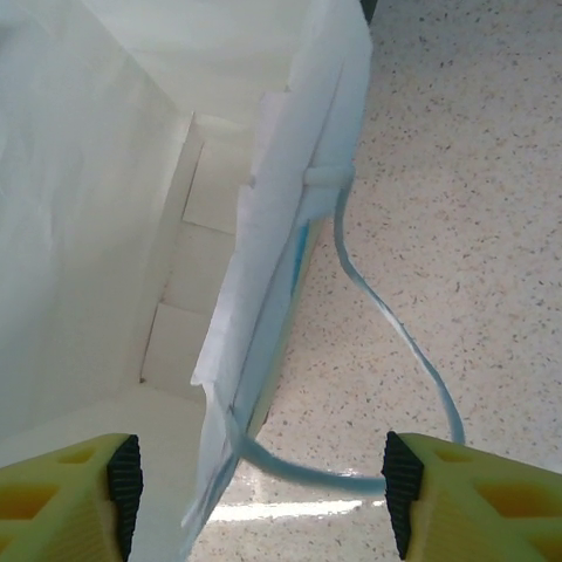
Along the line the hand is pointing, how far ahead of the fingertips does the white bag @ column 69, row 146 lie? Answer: 17 centimetres
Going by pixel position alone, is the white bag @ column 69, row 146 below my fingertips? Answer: No
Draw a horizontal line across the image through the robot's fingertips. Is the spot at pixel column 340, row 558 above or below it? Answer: Below
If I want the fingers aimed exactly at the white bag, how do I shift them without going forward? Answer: Left: 10 centimetres / up: 3 centimetres
